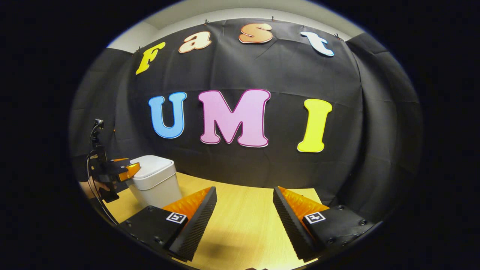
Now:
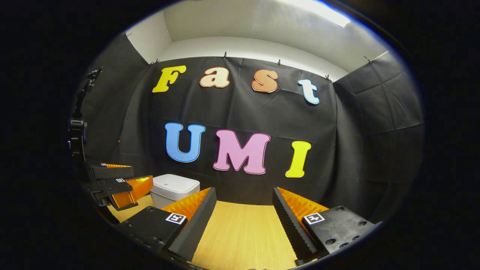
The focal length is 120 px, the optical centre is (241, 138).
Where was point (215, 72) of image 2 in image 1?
[195, 37]
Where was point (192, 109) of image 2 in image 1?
[172, 77]
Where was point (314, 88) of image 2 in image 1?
[324, 41]
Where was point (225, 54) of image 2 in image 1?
[206, 21]
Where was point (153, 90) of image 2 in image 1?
[136, 73]
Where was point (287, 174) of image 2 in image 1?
[300, 148]
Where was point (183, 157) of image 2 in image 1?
[169, 133]
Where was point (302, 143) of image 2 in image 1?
[318, 102]
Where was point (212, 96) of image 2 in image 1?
[192, 59]
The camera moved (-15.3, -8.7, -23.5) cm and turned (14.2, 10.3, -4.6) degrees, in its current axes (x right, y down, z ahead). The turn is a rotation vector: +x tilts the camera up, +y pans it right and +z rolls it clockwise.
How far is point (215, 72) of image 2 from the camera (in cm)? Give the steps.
Same point in image 1: (195, 37)
Lens distortion: too large to triangulate
Estimated depth ≈ 87.7 cm
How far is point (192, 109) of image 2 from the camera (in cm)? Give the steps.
Same point in image 1: (172, 77)
Lens distortion: too large to triangulate
Estimated depth ≈ 83.2 cm
